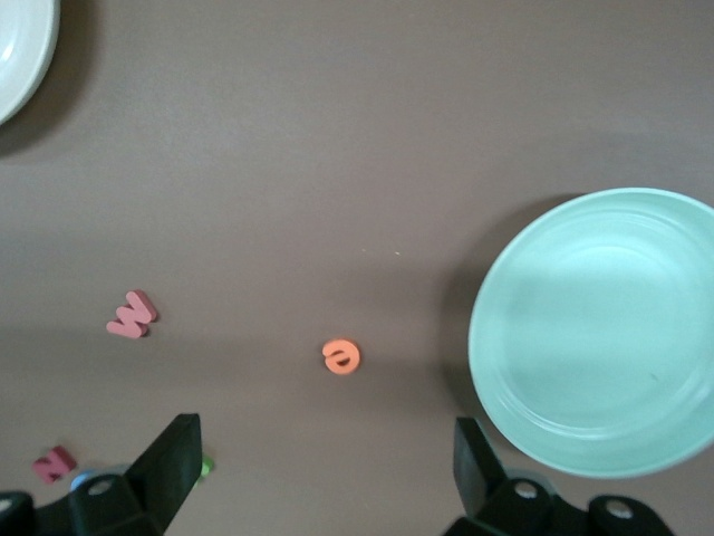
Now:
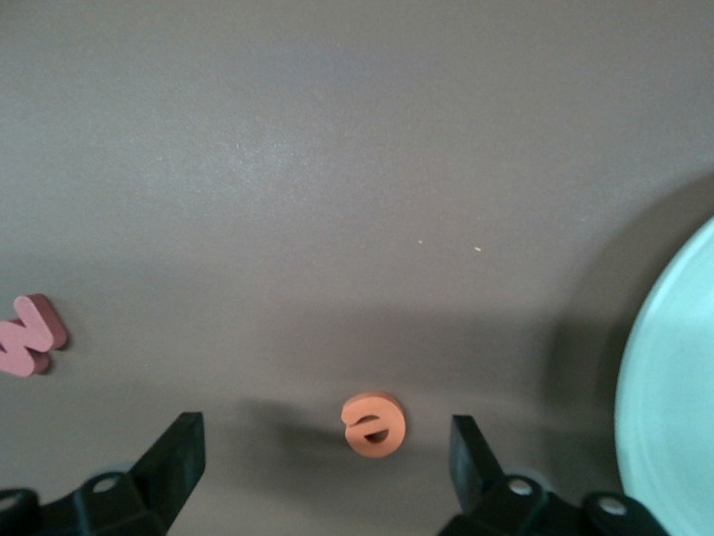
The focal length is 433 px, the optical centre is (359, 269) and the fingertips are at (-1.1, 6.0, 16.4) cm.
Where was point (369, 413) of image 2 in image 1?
[339, 349]
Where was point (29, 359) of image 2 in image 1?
[138, 328]
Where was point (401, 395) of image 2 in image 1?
[357, 338]
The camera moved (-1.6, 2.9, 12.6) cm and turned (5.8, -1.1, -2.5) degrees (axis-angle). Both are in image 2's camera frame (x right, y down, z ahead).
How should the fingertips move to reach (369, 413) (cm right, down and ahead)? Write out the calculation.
Match in image 1: (339, 349)
Lens distortion: small
Without the rotation = (339, 349) rotated by (-5.8, 1.1, 2.5) degrees = (342, 394)
Shift in x = 342 - 369 = -27 px
Pixels from centre = 342 - 359 = -17 px
Depth = (focal length × move right - pixels from centre × move ahead) / shift = (433 × (-1.6) - (-17) × 12.6) / (-27) = (-692.8 - (-214.2)) / (-27) = -478.6 / (-27) = 17.7 cm
Right of the camera = (x - centre x) × depth / focal length = (369 - 359) × 17.7 / 433 = 0.4 cm
Down from the camera = (y - centre y) × depth / focal length = (413 - 269) × 17.7 / 433 = 5.9 cm
From the fingertips = (right, down, depth) - fingertips = (0.4, 5.9, 17.7) - (-1.1, 6.0, 16.4) = (1.5, -0.1, 1.3) cm
Would the fingertips close on that exact spot? maybe
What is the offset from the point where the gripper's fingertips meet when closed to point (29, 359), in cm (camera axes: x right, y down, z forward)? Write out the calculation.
Match in image 1: (138, 328)
Lens distortion: small
Without the rotation = (138, 328) rotated by (-5.8, 1.1, 2.5) degrees = (141, 363)
Shift in x = 141 - 29 = 112 px
Pixels from centre = 141 - 359 = -218 px
Depth = (focal length × move right - pixels from centre × move ahead) / shift = (433 × (-1.6) - (-218) × 12.6) / 112 = (-692.8 - (-2746.8)) / 112 = 2054 / 112 = 18.3 cm
Right of the camera ≈ -14.1 cm
Down from the camera ≈ 3.8 cm
From the fingertips = (right, down, depth) - fingertips = (-14.1, 3.8, 18.3) - (-1.1, 6.0, 16.4) = (-13.0, -2.2, 1.9) cm
Would the fingertips close on that exact spot? no
